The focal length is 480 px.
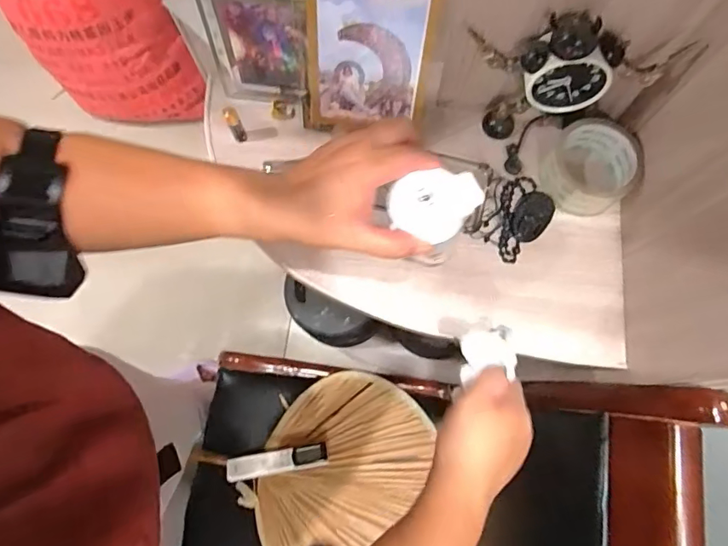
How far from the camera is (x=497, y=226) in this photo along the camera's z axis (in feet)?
1.624

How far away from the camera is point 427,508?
1.060 feet

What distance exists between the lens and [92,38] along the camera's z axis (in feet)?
3.758

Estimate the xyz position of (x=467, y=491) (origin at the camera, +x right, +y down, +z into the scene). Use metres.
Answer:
(0.070, 0.147, 0.322)

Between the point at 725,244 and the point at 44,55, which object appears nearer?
the point at 725,244

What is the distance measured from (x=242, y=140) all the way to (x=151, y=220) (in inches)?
8.25

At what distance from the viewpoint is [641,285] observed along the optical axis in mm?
435

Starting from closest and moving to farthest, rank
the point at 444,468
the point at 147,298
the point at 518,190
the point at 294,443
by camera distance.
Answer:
1. the point at 444,468
2. the point at 518,190
3. the point at 294,443
4. the point at 147,298

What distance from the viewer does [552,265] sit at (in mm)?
486

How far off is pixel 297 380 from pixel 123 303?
0.780 metres

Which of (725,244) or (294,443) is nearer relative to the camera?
(725,244)

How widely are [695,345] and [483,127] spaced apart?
0.310m

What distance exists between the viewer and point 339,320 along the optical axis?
0.983 metres

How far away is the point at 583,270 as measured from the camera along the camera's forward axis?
0.484 m

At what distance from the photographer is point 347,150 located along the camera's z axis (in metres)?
0.334

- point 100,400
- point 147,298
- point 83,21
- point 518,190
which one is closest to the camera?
point 100,400

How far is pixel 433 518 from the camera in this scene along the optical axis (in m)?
0.318

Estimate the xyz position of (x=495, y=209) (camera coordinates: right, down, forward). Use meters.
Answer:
(0.140, -0.067, 0.499)

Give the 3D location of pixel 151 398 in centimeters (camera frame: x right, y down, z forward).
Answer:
(-37.1, 21.8, 85.3)

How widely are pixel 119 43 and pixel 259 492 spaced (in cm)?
109.1

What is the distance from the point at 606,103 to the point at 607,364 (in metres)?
0.275

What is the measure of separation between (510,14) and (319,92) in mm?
197

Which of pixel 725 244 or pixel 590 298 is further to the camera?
pixel 590 298
